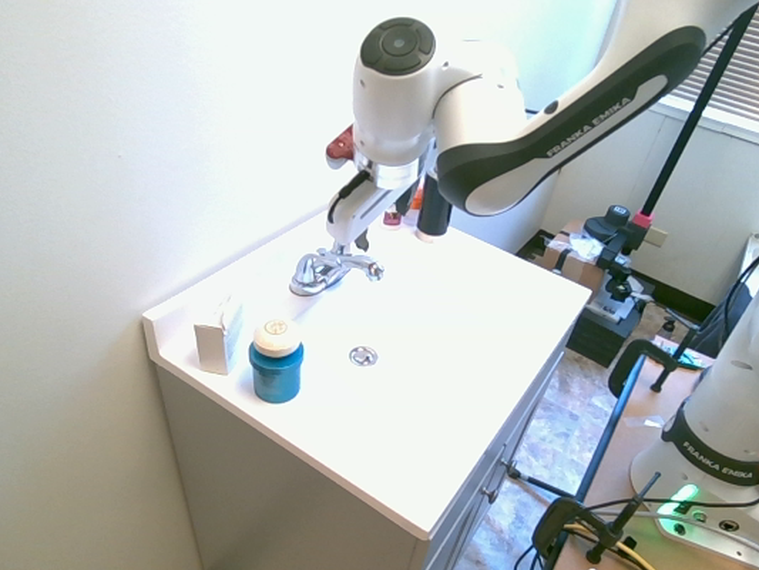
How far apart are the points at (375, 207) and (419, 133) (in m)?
0.144
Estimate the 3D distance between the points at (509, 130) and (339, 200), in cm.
21.3
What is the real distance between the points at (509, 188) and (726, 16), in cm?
21.8
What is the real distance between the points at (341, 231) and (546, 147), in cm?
27.7
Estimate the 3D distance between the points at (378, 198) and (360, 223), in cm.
3.7
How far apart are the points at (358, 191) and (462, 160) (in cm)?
17.0
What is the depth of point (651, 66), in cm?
46.3
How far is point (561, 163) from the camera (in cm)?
54.7
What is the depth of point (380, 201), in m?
0.719
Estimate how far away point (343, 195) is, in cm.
65.4
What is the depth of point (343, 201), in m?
0.660
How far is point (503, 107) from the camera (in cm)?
55.4
